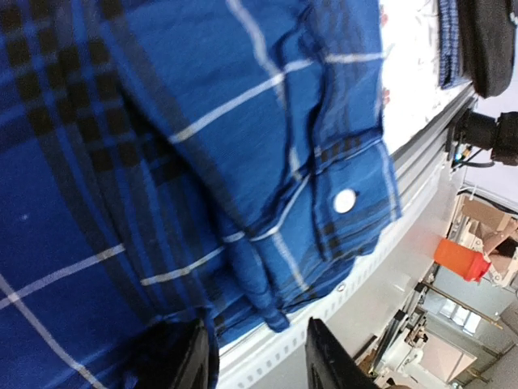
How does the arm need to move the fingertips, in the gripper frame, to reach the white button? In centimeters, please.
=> 4.7 centimeters right, then 2.2 centimeters up, then 6.2 centimeters forward
